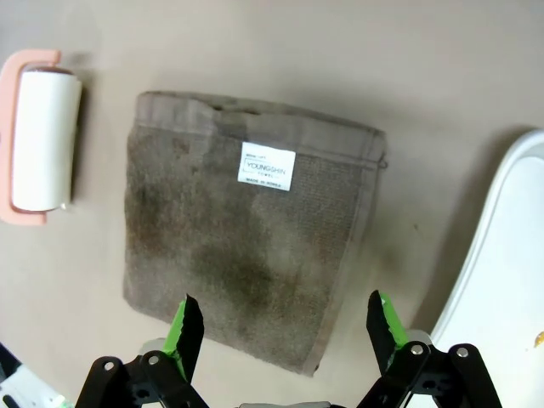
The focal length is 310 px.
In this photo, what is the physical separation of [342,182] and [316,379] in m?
0.15

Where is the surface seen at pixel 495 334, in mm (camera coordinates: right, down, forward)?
(150, 79, 152)

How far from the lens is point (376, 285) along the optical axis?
0.18 metres

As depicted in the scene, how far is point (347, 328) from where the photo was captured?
190 millimetres

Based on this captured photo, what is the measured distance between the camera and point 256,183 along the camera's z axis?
17.7cm

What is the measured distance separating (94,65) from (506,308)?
366 millimetres

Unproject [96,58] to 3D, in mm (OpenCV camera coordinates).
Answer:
(-149, -137, 220)

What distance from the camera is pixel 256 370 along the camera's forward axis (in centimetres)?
22.7

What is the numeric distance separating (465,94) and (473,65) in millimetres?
19

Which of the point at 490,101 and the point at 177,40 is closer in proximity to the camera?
the point at 490,101

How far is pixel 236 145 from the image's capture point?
17.4cm

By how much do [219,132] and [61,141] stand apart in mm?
150

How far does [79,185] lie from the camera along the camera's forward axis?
0.26m

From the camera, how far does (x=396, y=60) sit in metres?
0.14

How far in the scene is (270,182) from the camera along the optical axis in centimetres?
17.3

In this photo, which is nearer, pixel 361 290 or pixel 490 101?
pixel 490 101

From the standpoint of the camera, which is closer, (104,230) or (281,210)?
(281,210)
